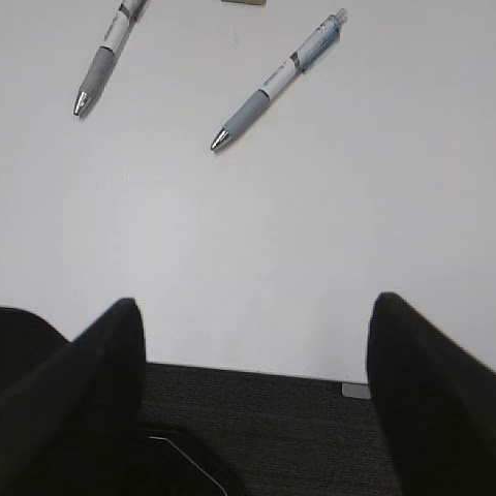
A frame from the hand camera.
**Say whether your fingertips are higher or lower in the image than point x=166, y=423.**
Higher

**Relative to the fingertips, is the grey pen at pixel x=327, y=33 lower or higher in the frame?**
Higher

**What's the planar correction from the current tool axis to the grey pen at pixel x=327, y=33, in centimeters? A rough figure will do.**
Right by 5cm, up by 5cm

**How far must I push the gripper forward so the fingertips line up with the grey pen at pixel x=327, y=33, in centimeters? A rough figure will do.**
About 29cm

